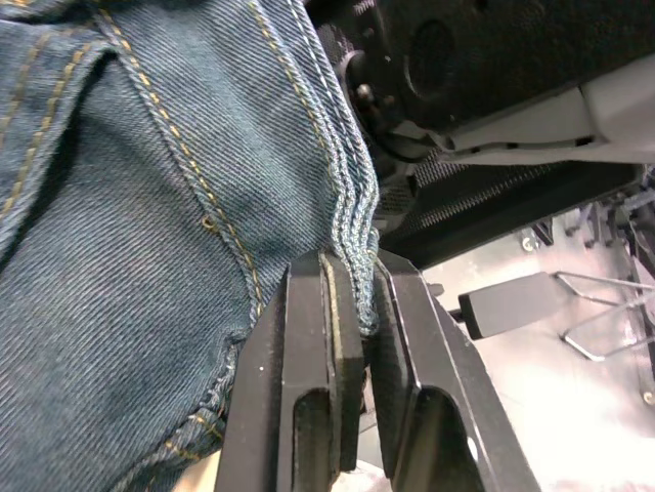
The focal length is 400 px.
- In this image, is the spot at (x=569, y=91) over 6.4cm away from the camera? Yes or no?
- yes
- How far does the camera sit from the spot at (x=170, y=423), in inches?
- 3.3in
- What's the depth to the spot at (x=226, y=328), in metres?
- 0.096m
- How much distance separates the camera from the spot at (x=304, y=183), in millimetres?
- 102mm
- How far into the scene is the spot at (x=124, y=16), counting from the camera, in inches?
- 3.9in
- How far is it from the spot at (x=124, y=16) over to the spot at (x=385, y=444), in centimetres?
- 11.4cm
